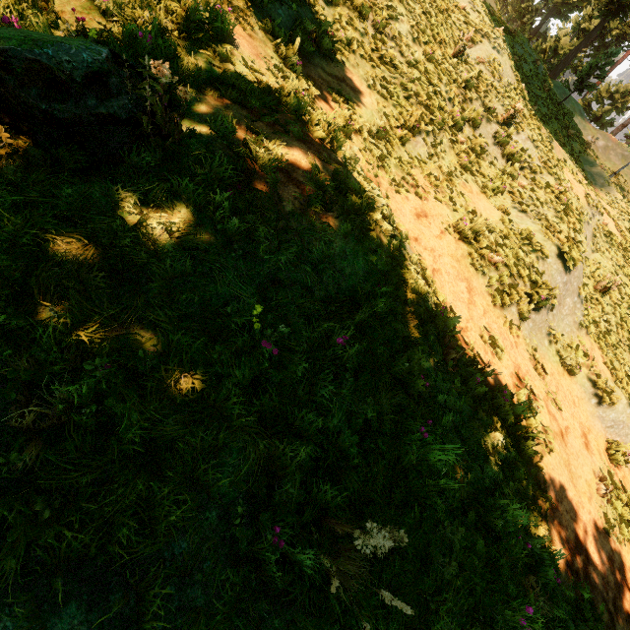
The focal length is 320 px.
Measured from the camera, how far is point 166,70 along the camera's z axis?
250cm

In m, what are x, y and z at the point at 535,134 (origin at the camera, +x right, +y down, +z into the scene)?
(8.69, -7.11, 12.39)

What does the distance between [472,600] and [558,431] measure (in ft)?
19.0

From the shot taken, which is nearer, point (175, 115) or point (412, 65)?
point (175, 115)

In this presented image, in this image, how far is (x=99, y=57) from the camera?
2369mm

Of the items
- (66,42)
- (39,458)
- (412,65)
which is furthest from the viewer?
(412,65)

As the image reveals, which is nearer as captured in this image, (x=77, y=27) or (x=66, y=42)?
(x=66, y=42)

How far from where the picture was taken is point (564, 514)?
5.57m

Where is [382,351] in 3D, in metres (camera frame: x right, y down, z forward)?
(0.68, 0.37, 3.16)

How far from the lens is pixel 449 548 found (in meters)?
2.77

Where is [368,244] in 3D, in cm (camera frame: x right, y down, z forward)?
(62, -82, 365)

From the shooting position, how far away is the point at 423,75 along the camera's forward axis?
32.1 ft

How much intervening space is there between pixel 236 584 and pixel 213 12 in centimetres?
638

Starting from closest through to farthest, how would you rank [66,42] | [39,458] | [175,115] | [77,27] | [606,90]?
[39,458] → [66,42] → [175,115] → [77,27] → [606,90]

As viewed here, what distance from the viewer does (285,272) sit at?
2.81 metres

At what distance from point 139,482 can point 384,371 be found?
2.11 meters

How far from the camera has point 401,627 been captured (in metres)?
2.32

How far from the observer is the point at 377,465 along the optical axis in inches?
101

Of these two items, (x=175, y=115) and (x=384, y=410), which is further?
(x=175, y=115)

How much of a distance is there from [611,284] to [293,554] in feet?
55.6

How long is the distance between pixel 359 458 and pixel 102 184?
292 centimetres

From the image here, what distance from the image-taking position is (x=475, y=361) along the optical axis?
520 centimetres

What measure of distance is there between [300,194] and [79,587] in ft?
10.8
